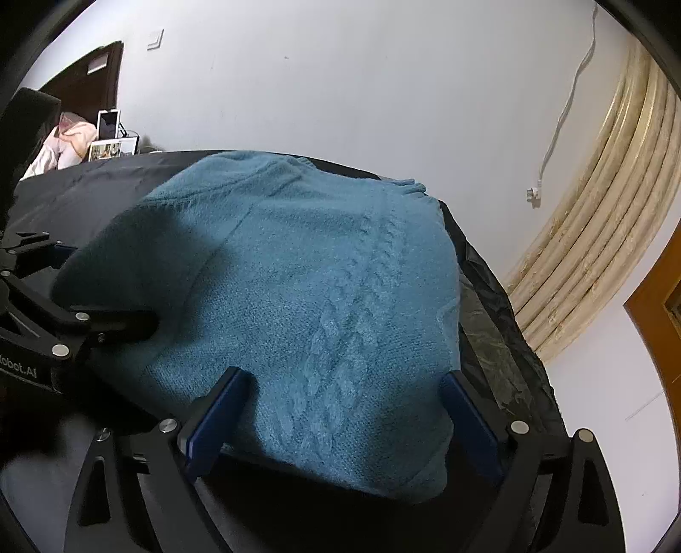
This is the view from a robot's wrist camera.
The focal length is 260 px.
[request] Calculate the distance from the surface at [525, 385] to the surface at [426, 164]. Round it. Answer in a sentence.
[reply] In the real scene, the surface at [525, 385] and the surface at [426, 164] are separated by 73 centimetres, point to point.
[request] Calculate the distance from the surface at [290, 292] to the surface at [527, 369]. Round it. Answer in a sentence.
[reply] In the real scene, the surface at [290, 292] and the surface at [527, 369] are separated by 23 centimetres, point to point.
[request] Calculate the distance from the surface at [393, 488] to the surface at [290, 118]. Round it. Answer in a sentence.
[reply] In the real scene, the surface at [393, 488] and the surface at [290, 118] are separated by 88 centimetres, point to point.
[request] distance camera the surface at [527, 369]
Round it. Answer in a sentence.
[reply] The photo places the surface at [527, 369] at a depth of 20 centimetres.
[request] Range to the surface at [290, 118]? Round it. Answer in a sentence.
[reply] The camera's distance to the surface at [290, 118] comes out to 67 centimetres.
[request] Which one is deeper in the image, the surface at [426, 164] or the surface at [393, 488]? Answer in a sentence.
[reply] Of the surface at [393, 488] and the surface at [426, 164], the more remote from the camera is the surface at [426, 164].
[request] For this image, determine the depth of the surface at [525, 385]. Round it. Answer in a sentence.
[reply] The depth of the surface at [525, 385] is 18 centimetres.
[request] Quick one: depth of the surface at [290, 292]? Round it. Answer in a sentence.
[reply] The estimated depth of the surface at [290, 292] from the camera is 12 centimetres.
